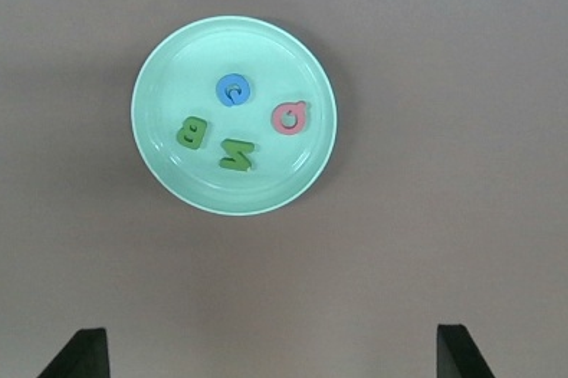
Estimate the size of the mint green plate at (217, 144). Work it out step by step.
True span: about 19.6 cm
Edges: (133, 115), (335, 115)
Span in the image = 335 - 133 = 202 px
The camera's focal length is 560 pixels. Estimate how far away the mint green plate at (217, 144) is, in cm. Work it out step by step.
Depth = focal length * true span / span in the image = 560 * 19.6 / 202 = 54.3 cm
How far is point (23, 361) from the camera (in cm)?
65.2
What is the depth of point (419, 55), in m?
0.54
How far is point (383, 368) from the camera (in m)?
0.64
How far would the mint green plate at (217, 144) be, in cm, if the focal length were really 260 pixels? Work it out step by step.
Depth = focal length * true span / span in the image = 260 * 19.6 / 202 = 25.2 cm
